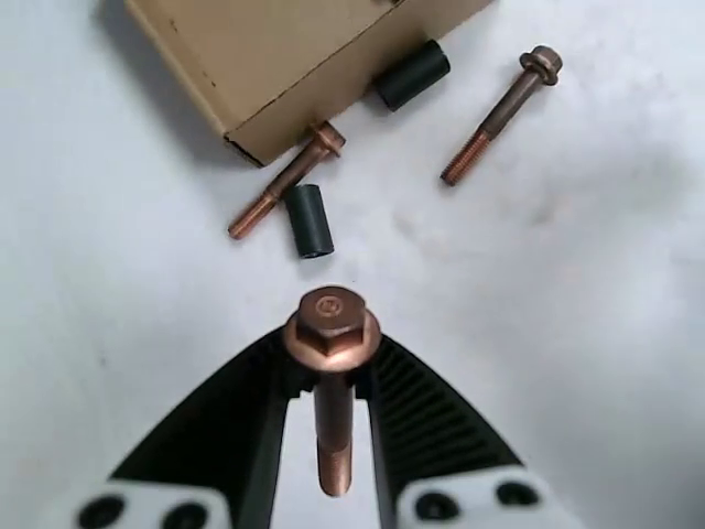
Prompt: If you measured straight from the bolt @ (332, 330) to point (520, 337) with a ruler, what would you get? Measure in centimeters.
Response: The bolt @ (332, 330) and point (520, 337) sit about 14.3 cm from each other.

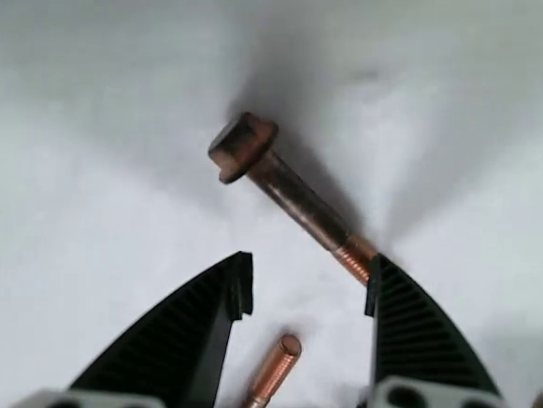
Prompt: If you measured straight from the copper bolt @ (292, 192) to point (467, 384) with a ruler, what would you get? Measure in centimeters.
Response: The copper bolt @ (292, 192) and point (467, 384) sit about 5.7 cm from each other.

